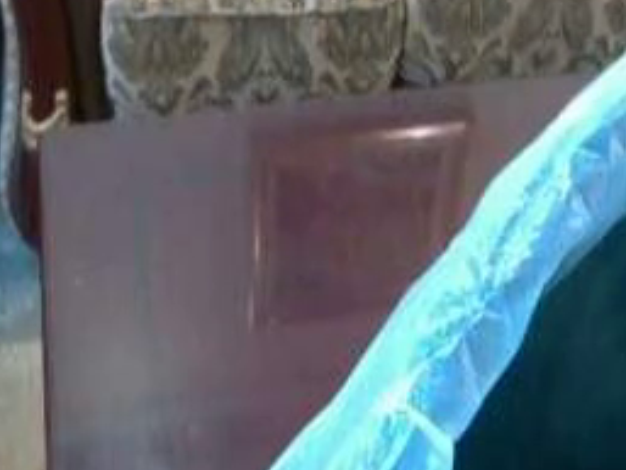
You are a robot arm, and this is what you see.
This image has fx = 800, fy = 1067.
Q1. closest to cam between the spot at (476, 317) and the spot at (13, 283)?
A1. spot at (476, 317)

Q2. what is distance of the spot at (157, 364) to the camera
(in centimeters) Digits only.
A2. 72.0

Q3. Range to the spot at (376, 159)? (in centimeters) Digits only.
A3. 95.1

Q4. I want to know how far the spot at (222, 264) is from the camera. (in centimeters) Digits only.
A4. 81.2

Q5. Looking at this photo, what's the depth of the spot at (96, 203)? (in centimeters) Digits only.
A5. 86.0

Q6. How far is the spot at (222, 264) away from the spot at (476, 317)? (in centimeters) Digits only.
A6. 65.2

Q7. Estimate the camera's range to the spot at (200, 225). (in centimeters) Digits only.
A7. 84.8

